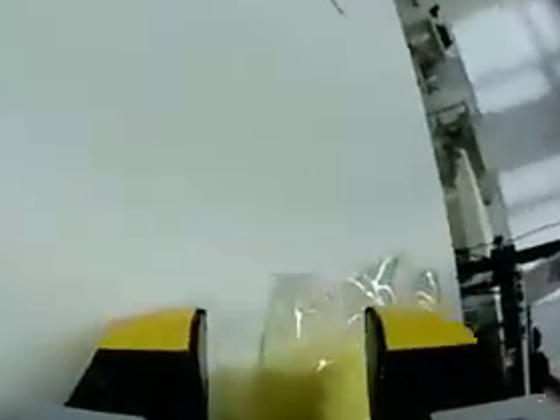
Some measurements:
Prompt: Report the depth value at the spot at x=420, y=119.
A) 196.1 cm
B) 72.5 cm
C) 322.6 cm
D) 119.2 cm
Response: B

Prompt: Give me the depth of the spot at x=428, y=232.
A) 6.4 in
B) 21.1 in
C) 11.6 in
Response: B

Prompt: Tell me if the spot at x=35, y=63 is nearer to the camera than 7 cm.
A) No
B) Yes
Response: A

